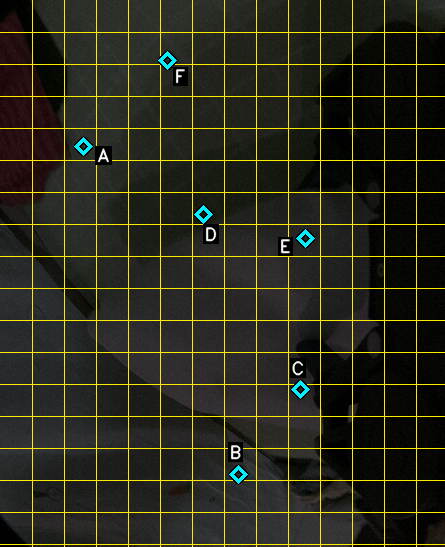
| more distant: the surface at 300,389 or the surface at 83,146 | the surface at 83,146 |
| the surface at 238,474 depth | 48.5 cm |
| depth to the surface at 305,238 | 11.1 cm |
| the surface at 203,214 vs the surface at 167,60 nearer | the surface at 167,60 |
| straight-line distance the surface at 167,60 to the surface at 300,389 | 23.7 cm |
